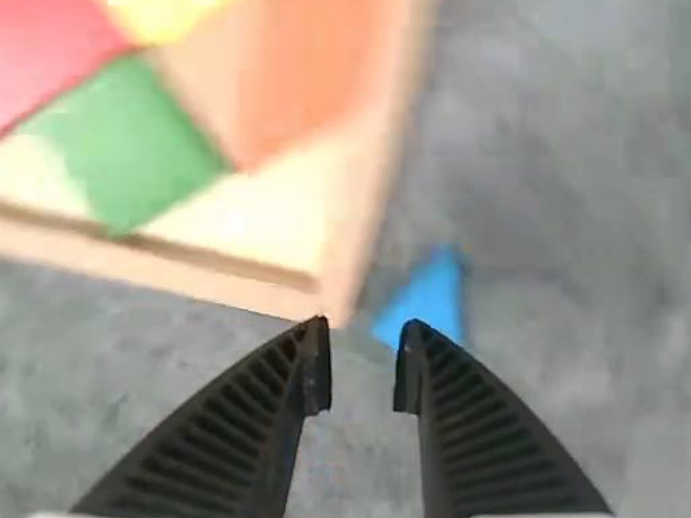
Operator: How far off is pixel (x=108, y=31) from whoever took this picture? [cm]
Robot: It's 14.8 cm away.
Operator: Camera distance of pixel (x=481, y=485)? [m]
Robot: Somewhere near 0.086 m.
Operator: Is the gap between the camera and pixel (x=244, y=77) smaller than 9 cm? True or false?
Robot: false
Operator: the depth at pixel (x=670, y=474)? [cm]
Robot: 22.0 cm from the camera.
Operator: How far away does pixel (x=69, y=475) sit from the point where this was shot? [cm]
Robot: Estimated at 20.9 cm.
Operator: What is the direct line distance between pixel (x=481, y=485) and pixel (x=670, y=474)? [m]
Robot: Approximately 0.172 m.
